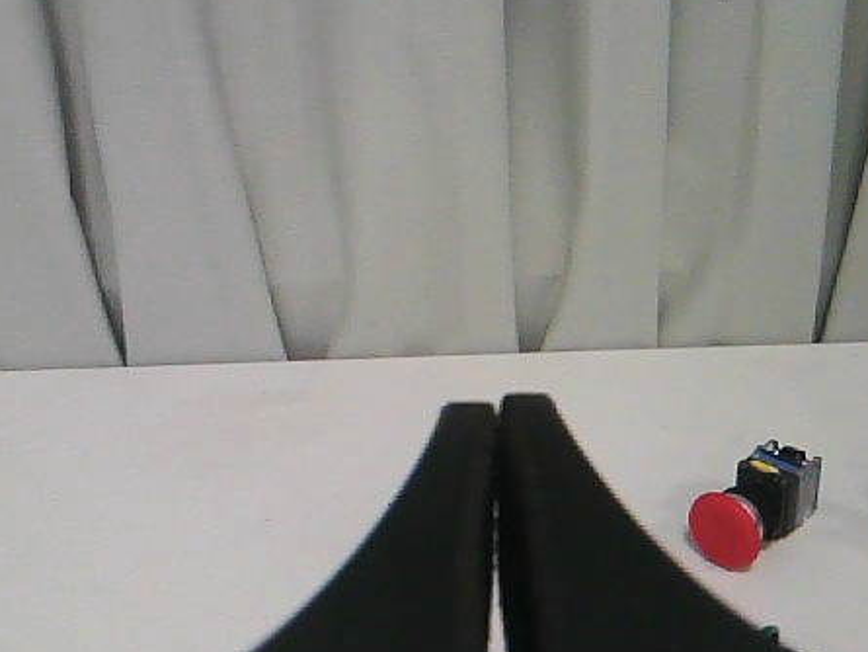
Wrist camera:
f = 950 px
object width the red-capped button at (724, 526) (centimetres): 3.6
